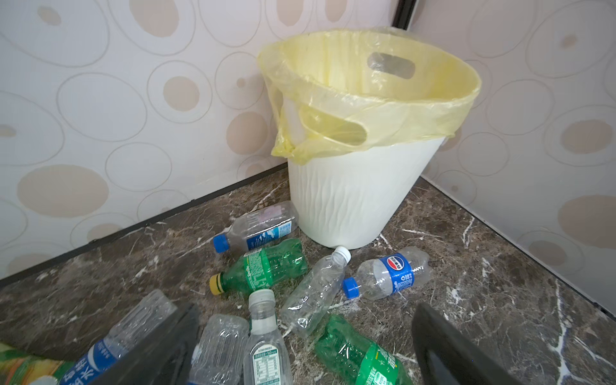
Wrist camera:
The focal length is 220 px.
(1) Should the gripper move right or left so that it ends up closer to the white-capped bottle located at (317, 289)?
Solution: right
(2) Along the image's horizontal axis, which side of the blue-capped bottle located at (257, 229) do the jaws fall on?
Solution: right
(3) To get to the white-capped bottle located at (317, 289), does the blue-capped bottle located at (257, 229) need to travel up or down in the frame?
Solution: down
